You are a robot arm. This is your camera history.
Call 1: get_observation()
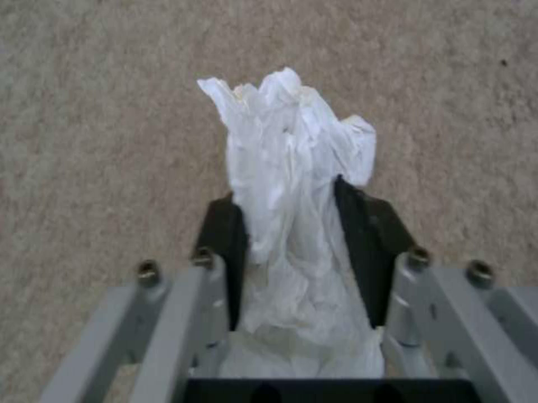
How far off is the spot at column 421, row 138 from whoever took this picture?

5.2 inches

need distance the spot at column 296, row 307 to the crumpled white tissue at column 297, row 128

2.2 inches

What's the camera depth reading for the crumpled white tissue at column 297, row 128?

4.6 inches

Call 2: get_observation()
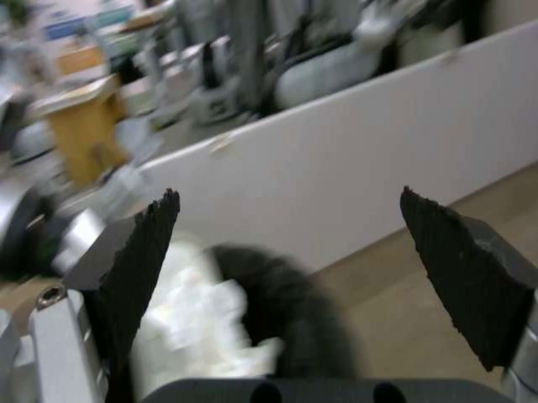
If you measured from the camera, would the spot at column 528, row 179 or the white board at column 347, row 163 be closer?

the white board at column 347, row 163

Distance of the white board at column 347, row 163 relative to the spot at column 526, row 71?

23.5 inches

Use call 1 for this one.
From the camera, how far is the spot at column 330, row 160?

4.7 inches

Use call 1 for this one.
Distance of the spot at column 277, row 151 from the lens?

4.5 inches

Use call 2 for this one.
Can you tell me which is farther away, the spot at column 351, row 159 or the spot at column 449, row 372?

the spot at column 351, row 159

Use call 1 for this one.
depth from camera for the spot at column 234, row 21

6.2 inches

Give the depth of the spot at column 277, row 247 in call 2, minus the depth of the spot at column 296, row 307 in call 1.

27.0 inches

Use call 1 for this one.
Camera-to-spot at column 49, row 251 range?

5.3 inches

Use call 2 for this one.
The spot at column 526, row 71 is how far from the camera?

32.2 inches

